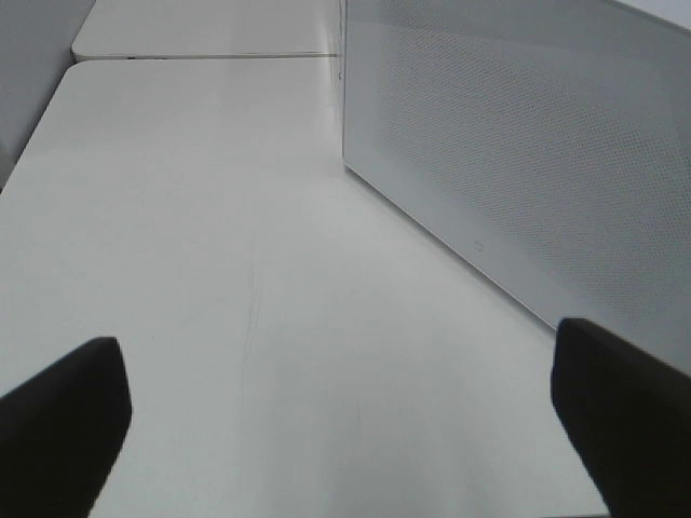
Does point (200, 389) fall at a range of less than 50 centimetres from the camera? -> yes
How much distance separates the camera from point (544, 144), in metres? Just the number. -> 0.338
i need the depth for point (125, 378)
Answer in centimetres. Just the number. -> 11.8
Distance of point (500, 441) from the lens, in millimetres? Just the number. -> 372
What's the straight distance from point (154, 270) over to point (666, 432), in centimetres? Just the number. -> 43.9
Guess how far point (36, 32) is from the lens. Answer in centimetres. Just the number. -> 61.2
